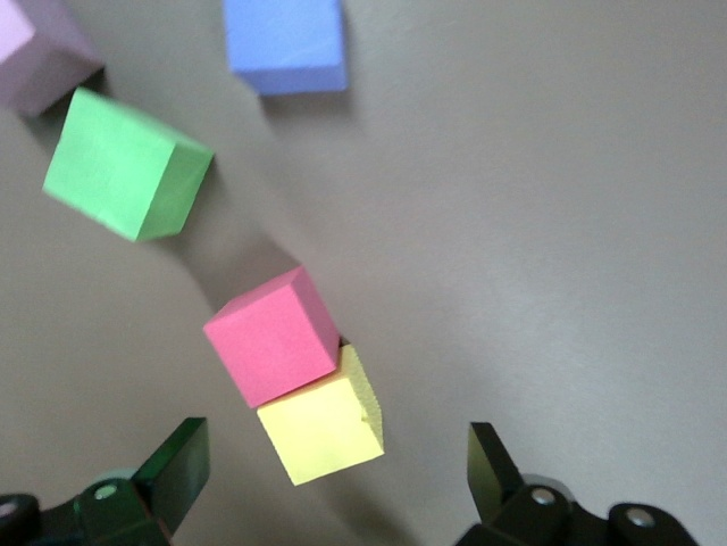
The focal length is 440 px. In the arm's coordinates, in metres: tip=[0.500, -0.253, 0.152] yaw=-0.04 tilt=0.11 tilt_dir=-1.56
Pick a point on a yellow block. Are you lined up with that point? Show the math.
Yellow block: pixel (324, 429)
Where the gripper would land: (351, 321)
Offset right in the picture ≈ -0.017 m
Offset up in the picture ≈ -0.054 m
Picture right, in the arm's axes = (cos(yaw), sin(yaw)) = (cos(-0.04), sin(-0.04)) = (0.999, -0.040)
Picture up, in the arm's axes = (-sin(yaw), cos(yaw)) = (0.040, 0.999)
Move = offset right × picture right + offset up × picture up = -0.017 × (0.999, -0.040) + (-0.054) × (0.040, 0.999) = (-0.019, -0.053) m
Goal = tip + move = (0.500, -0.253) + (-0.019, -0.053) = (0.481, -0.306) m
Length of the move = √((-0.019)² + (-0.053)²) = 0.056 m
Lined up (within 0.02 m)? 0.056 ≥ 0.02, so no
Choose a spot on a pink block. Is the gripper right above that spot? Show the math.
Pink block: pixel (274, 336)
Where the gripper would land: (351, 321)
Offset right in the picture ≈ -0.044 m
Offset up in the picture ≈ 0.009 m (measured parallel to the ground, though from here the point appears below the landing spot)
Picture right, in the arm's axes = (cos(yaw), sin(yaw)) = (cos(-0.04), sin(-0.04)) = (0.999, -0.040)
Picture up, in the arm's axes = (-sin(yaw), cos(yaw)) = (0.040, 0.999)
Move = offset right × picture right + offset up × picture up = -0.044 × (0.999, -0.040) + 0.009 × (0.040, 0.999) = (-0.044, 0.011) m
Goal = tip + move = (0.500, -0.253) + (-0.044, 0.011) = (0.456, -0.242) m
Length of the move = √((-0.044)² + 0.011²) = 0.045 m
Lined up (within 0.02 m)? 0.045 ≥ 0.02, so no
